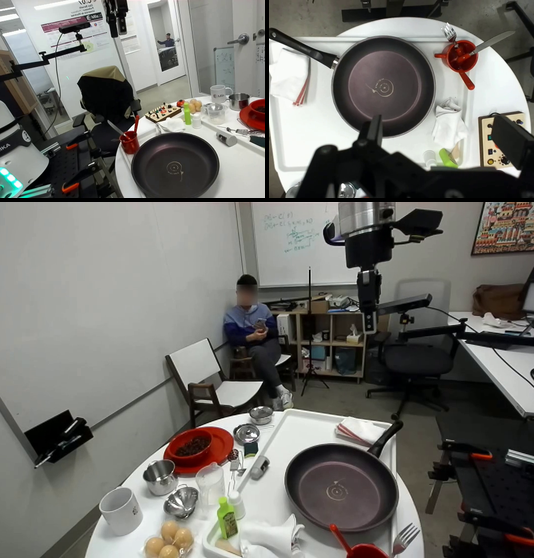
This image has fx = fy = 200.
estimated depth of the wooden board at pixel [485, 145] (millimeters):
693
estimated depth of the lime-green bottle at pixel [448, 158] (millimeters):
659
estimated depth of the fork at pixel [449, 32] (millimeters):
526
